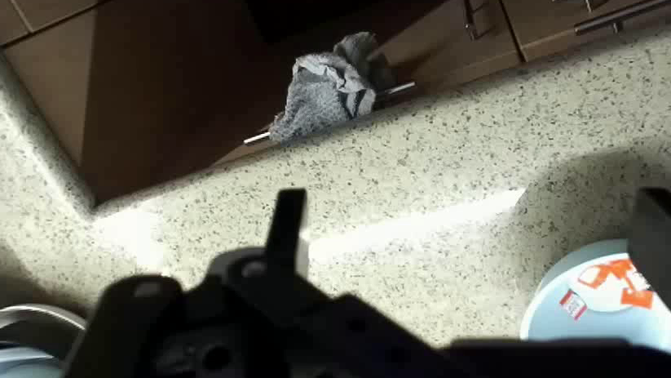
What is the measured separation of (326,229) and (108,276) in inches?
10.38

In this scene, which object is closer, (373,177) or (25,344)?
(373,177)

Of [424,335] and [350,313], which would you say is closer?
[350,313]

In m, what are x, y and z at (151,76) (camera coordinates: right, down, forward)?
(-0.266, -0.164, 0.873)

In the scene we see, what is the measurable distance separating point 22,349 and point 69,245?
11.3 centimetres

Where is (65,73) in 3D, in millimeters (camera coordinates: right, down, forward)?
(-312, -134, 703)

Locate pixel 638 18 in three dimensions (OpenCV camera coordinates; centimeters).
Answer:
(27.8, -15.6, 52.9)

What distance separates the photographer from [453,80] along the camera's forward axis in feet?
2.088

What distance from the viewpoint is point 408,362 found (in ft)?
0.279

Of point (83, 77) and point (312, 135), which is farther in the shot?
point (83, 77)

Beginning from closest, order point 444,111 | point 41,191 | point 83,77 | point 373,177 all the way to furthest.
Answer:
1. point 444,111
2. point 373,177
3. point 41,191
4. point 83,77

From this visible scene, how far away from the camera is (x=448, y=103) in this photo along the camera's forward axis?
0.525 m

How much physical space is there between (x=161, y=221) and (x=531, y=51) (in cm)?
42.4

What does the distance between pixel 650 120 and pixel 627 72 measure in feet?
0.165

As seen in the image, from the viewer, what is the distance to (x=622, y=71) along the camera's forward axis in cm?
48.2

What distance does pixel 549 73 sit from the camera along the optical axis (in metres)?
0.495

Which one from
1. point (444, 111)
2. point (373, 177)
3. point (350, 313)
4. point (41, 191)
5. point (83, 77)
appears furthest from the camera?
point (83, 77)

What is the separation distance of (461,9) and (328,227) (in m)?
0.474

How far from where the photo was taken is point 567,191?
546 mm

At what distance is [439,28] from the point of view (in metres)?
0.845

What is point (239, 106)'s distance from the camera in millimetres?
949

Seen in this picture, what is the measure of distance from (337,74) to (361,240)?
0.561 feet

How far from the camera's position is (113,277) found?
68.9 cm
